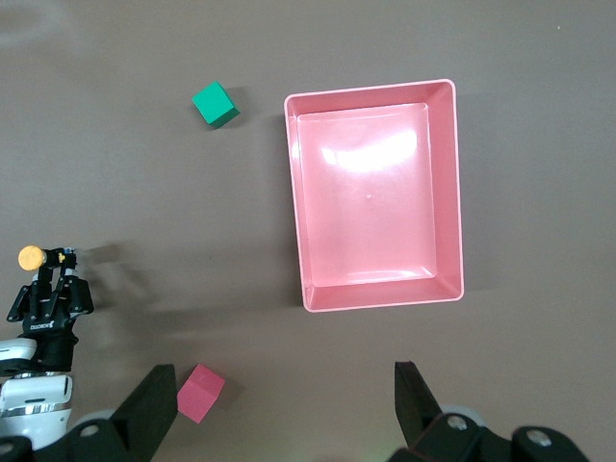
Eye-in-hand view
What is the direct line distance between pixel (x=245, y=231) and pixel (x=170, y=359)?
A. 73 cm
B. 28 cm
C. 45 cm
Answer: B
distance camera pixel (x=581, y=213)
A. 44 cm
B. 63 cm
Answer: B
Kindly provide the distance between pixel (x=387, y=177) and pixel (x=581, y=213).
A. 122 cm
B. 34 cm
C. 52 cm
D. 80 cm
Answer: B
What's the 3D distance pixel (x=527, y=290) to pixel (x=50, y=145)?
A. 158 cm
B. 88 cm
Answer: B
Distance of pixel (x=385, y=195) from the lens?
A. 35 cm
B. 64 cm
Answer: B
